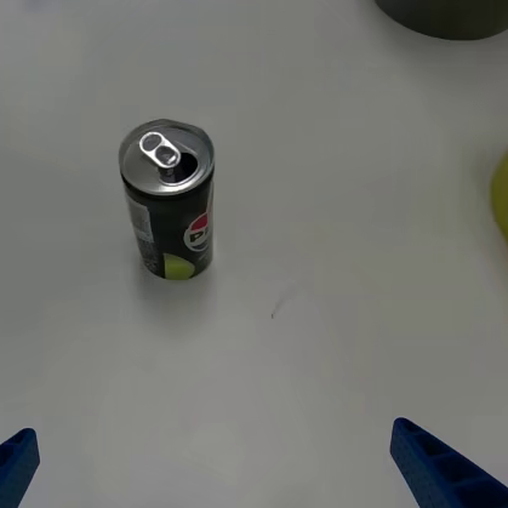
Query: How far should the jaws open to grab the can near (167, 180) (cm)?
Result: Around 5 cm
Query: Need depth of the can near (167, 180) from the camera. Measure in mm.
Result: Around 249 mm
